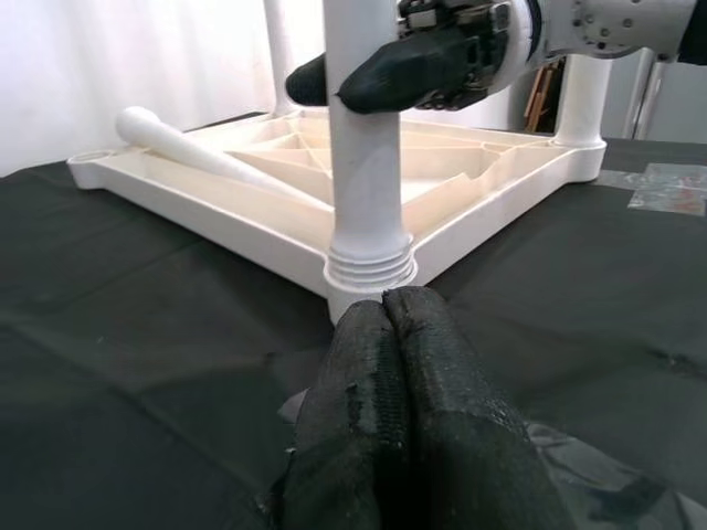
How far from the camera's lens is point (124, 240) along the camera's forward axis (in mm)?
404

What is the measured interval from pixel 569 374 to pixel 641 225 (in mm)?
225

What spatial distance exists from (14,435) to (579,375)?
26.8 cm

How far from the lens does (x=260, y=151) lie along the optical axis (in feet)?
1.666

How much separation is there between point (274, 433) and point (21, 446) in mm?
113

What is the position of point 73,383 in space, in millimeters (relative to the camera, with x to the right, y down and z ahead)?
(-150, 63, 235)

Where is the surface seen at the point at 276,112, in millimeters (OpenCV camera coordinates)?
(-122, -225, 664)

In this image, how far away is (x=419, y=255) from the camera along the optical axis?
27.7 centimetres

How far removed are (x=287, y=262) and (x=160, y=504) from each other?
16.5 cm

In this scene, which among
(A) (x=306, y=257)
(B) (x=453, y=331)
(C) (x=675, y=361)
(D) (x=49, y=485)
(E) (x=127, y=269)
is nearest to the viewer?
(B) (x=453, y=331)

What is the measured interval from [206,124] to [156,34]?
15.5 centimetres

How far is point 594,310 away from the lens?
27.4 cm

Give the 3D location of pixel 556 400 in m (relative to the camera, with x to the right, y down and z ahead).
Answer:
(0.091, 0.063, 0.209)

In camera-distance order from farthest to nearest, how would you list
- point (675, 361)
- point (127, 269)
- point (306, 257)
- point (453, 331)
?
1. point (127, 269)
2. point (306, 257)
3. point (675, 361)
4. point (453, 331)

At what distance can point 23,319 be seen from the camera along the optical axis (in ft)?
0.966

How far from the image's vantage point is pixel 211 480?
178mm

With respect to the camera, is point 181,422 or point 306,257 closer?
point 181,422

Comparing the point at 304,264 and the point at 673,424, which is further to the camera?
the point at 304,264

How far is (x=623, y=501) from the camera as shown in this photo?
163mm

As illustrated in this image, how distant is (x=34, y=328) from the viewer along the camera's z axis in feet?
0.932

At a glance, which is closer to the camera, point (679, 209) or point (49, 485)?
point (49, 485)

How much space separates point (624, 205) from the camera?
418 millimetres

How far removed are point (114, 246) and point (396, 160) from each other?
0.929 ft
